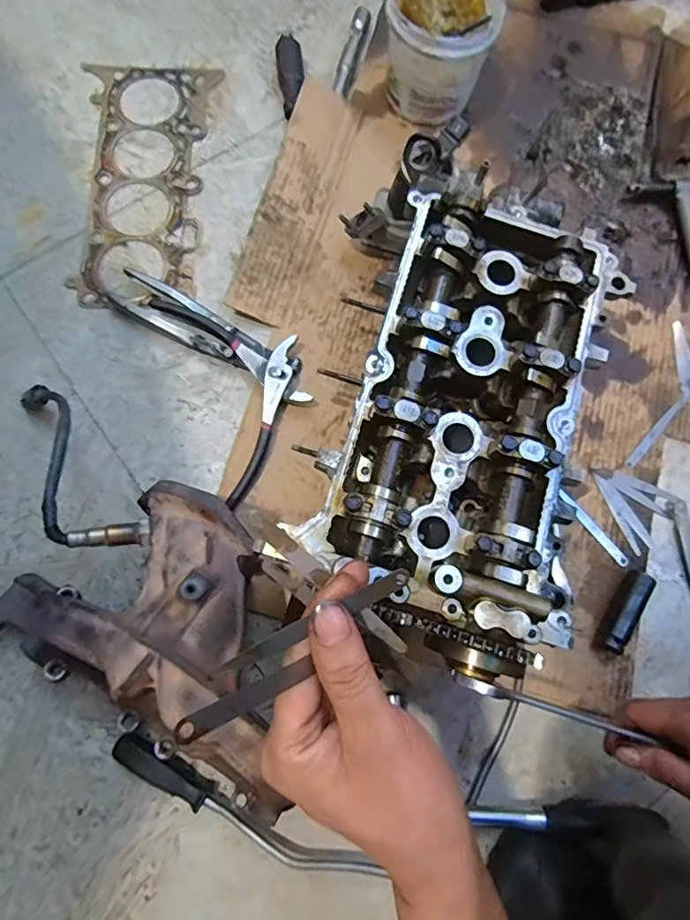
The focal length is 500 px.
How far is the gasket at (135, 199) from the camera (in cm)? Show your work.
Edge pixels: (122, 67), (102, 307)
Real span ≈ 27.8 cm
Apparent span = √((122 - 102)² + (307 - 67)²) = 241 px
Depth = focal length × real span / apparent span = 500 × 27.8 / 241 = 57.7 cm
